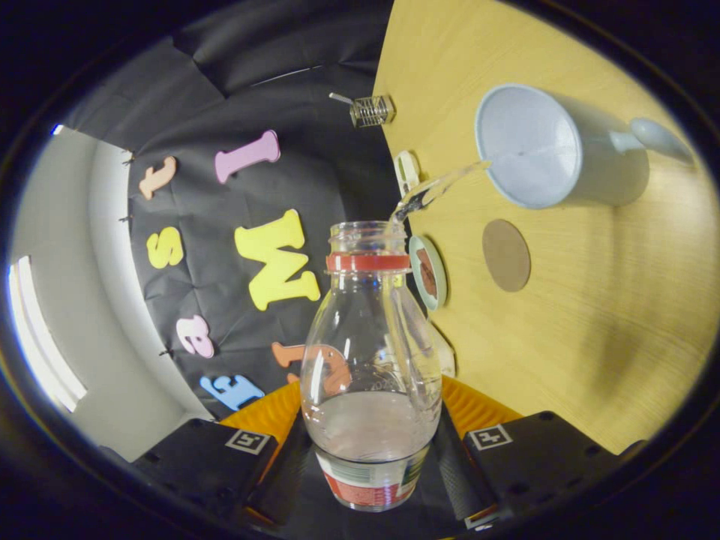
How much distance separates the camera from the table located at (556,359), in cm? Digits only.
16.5
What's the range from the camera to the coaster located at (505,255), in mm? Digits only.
251
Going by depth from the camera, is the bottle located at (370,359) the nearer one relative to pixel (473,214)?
yes
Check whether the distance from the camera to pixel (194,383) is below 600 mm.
no
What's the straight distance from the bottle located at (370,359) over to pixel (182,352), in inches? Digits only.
54.1
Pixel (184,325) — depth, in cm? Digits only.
94.6
